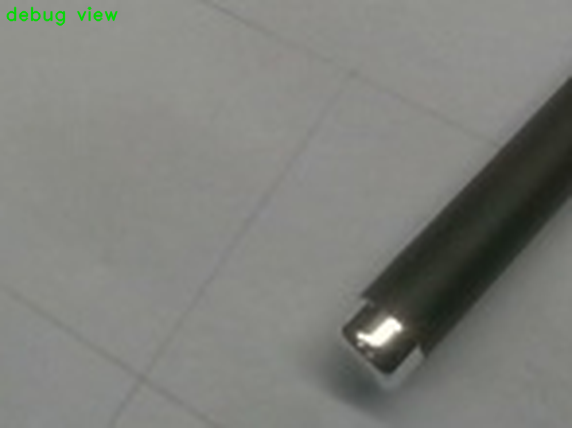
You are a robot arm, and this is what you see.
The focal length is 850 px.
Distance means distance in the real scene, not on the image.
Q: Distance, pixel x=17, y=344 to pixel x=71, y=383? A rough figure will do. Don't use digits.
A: seventeen millimetres
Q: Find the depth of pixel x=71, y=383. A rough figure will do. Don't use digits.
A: one hundred ninety-four millimetres
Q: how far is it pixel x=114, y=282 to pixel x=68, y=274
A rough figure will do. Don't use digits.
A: twelve millimetres
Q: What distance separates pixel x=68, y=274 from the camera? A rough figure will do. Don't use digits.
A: two hundred four millimetres
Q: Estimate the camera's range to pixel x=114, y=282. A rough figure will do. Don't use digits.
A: two hundred two millimetres
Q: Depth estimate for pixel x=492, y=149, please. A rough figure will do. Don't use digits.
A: two hundred eight millimetres
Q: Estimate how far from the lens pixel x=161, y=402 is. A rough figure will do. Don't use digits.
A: one hundred ninety-one millimetres
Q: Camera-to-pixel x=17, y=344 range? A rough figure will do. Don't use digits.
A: one hundred ninety-eight millimetres
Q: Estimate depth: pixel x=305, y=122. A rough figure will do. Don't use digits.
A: two hundred fourteen millimetres
